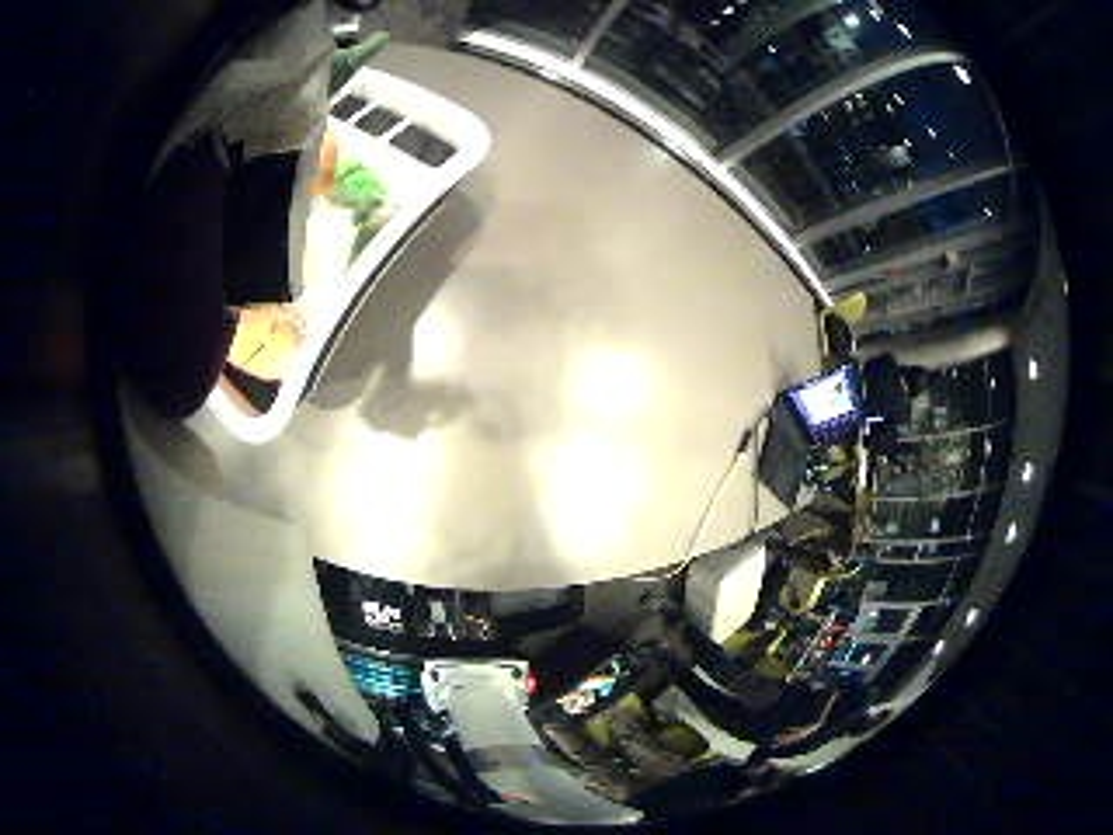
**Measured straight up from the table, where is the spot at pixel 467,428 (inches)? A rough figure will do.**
0

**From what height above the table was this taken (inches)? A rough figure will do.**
13

